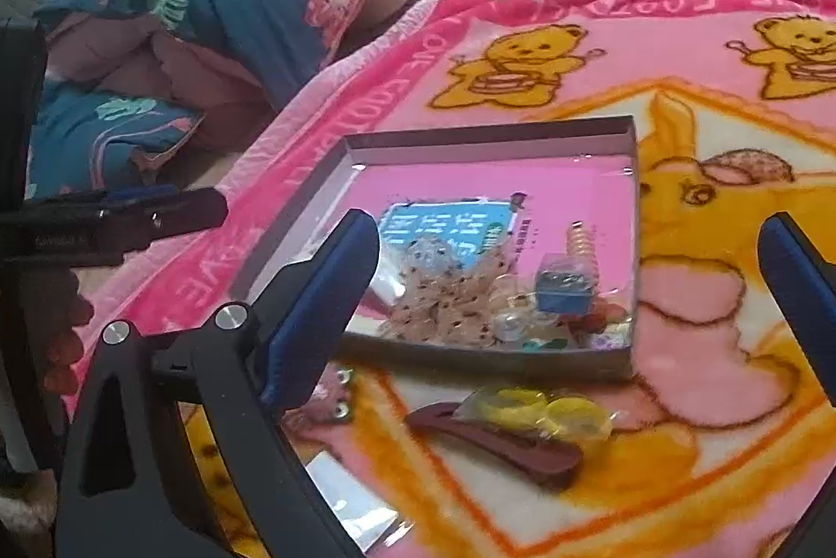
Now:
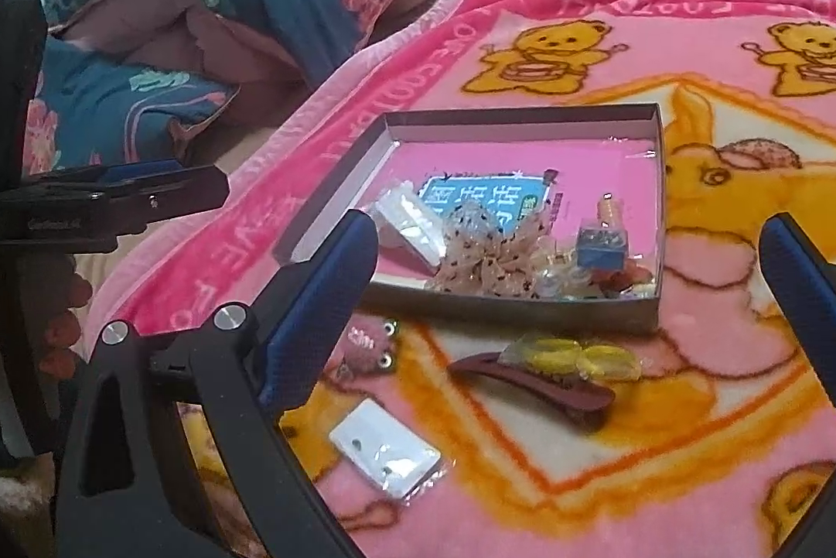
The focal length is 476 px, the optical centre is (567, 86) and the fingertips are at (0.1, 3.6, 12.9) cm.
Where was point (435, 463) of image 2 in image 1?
[393, 523]
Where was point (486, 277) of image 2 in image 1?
[442, 321]
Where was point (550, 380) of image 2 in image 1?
[511, 438]
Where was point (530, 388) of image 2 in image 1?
[488, 448]
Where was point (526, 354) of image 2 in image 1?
[484, 411]
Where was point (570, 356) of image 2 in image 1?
[532, 413]
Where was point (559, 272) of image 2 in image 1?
[521, 314]
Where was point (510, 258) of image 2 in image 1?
[468, 299]
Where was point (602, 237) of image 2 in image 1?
[565, 279]
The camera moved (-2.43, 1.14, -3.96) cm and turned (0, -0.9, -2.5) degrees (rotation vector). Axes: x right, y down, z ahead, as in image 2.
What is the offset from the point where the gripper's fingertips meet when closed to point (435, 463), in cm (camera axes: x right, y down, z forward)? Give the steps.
Same point in image 1: (393, 523)
Lens distortion: too large to triangulate
Depth ≈ 19.3 cm
Right of the camera ≈ -7.3 cm
Down from the camera ≈ 20.9 cm
From the fingertips = (right, down, depth) - fingertips = (-7.3, 20.9, 19.3) - (0.1, 3.6, 12.9) = (-7.4, 17.3, 6.4) cm
Between the fingers? no
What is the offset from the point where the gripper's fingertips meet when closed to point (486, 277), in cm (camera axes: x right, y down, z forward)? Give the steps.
Same point in image 1: (442, 321)
Lens distortion: too large to triangulate
Depth ≈ 29.8 cm
Right of the camera ≈ -5.4 cm
Down from the camera ≈ 12.8 cm
From the fingertips = (right, down, depth) - fingertips = (-5.4, 12.8, 29.8) - (0.1, 3.6, 12.9) = (-5.5, 9.2, 16.9) cm
Between the fingers? no
